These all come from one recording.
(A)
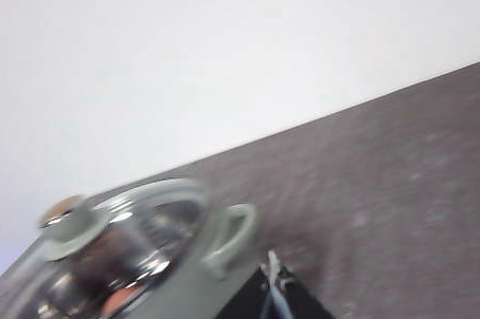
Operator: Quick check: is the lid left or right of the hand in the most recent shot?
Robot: left
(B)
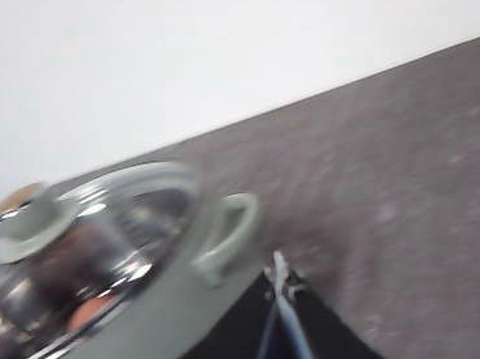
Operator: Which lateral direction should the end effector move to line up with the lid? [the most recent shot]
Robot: left
